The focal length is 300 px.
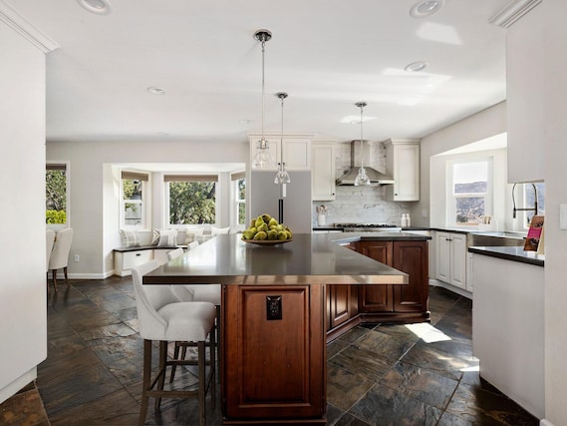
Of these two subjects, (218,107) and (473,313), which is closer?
(473,313)

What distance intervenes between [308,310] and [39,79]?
2471 millimetres

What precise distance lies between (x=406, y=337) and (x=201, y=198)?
5.12 metres

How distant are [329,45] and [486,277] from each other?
6.65ft

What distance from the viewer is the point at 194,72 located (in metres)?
2.71

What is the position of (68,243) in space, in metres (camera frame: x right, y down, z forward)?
(-3.28, 0.47, 4.44)

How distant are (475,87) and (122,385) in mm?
4115

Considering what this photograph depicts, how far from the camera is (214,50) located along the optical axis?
234cm

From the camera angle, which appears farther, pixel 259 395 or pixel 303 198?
pixel 303 198

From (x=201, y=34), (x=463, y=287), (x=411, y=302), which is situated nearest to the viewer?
(x=201, y=34)

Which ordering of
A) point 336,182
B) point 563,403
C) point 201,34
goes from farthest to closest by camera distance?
1. point 336,182
2. point 201,34
3. point 563,403

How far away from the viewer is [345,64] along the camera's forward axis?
2.62 meters

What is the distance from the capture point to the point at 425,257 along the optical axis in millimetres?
3389

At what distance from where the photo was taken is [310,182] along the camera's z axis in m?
4.91

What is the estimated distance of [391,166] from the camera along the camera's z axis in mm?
5502

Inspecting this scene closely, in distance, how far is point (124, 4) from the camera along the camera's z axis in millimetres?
1792

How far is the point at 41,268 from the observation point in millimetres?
2146

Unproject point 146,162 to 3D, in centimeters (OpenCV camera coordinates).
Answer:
(-251, -93, 541)

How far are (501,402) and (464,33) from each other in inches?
97.0

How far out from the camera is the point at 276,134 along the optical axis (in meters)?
4.89

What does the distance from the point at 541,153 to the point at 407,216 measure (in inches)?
149

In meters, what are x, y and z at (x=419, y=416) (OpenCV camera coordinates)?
(0.78, 1.18, 1.78)

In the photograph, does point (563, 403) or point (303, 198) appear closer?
point (563, 403)
